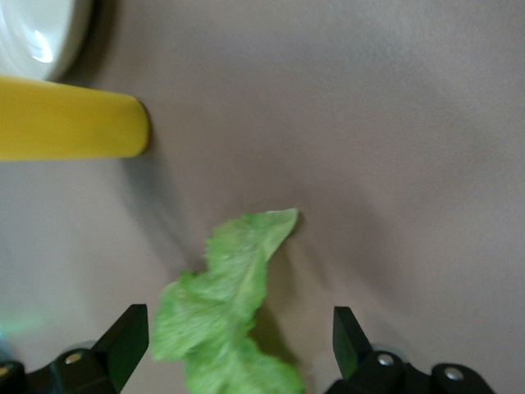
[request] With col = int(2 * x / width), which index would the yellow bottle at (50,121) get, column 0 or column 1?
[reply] column 0
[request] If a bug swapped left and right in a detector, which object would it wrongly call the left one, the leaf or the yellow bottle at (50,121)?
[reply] the leaf
